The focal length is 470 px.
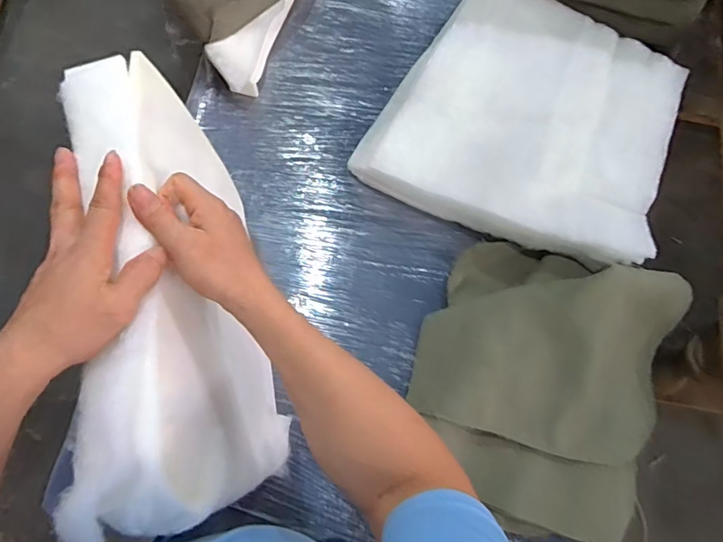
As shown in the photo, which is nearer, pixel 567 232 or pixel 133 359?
pixel 133 359

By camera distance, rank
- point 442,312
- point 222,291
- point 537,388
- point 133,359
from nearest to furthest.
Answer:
point 133,359, point 222,291, point 537,388, point 442,312

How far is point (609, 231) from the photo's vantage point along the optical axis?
2.597 feet

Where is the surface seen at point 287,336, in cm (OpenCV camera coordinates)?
(-6.3, 5.6, 40.2)

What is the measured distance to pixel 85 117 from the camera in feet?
1.42

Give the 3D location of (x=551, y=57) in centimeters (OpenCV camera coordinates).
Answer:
(39.2, -43.8, 95.3)

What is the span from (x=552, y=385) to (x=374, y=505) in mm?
450

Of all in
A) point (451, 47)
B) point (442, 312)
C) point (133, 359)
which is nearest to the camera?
point (133, 359)

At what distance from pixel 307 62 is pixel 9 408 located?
86.0 centimetres

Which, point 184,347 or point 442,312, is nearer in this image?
point 184,347

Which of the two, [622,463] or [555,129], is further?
[555,129]

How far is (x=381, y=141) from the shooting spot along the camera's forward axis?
0.85m

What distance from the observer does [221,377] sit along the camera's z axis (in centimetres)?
50.3

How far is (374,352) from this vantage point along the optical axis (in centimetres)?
81.3

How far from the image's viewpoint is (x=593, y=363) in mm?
749

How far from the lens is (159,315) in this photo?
38.9 cm

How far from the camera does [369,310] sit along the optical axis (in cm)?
84.8

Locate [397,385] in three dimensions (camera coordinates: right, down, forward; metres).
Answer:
(0.065, 0.199, 0.810)

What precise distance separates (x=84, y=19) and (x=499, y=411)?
1903 mm

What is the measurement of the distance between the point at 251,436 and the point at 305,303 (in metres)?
0.34

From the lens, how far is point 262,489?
0.75 metres

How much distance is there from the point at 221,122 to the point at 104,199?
635mm

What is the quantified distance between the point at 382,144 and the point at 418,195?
0.11 meters
